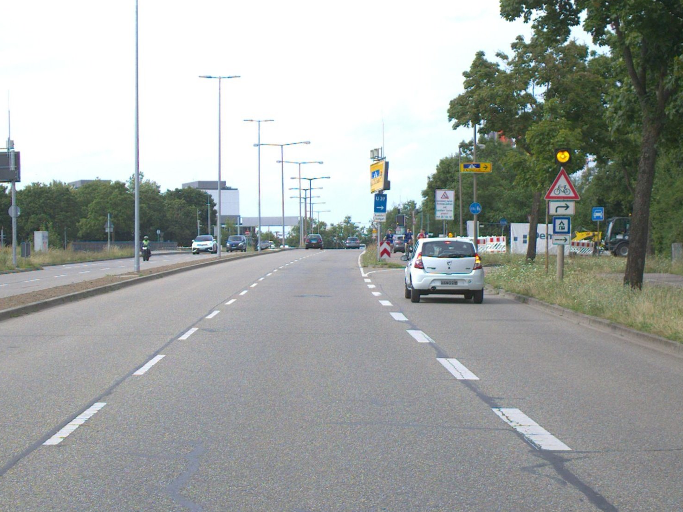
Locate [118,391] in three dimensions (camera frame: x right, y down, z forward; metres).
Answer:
(-2.21, 1.33, 15.70)

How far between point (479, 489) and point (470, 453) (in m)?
1.65

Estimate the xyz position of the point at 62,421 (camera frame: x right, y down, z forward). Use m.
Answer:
(-2.32, 1.37, 13.20)

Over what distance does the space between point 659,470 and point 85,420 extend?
4.92 metres

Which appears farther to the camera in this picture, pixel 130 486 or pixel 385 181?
pixel 385 181

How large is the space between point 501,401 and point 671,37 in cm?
1717

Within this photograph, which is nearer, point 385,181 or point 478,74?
point 478,74

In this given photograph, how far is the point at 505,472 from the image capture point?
34.7 feet

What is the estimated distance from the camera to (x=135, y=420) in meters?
13.4

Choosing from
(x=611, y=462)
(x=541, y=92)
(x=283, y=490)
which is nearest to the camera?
(x=283, y=490)

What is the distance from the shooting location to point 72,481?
32.8 ft

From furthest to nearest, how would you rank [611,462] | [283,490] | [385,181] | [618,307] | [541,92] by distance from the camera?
[385,181] > [541,92] > [618,307] > [611,462] > [283,490]

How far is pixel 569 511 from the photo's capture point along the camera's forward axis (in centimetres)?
923

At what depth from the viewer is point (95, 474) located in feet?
33.9

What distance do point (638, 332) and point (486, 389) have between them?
9650 millimetres

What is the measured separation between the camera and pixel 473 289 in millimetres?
37014

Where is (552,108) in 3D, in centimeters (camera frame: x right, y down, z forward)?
(728, -505, 5516)

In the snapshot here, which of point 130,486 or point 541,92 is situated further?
point 541,92

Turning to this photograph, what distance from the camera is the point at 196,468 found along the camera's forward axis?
35.2 ft

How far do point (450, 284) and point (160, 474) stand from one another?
2604cm

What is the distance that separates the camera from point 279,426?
13040mm

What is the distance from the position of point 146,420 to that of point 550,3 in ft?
70.2

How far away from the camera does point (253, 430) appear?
41.8ft
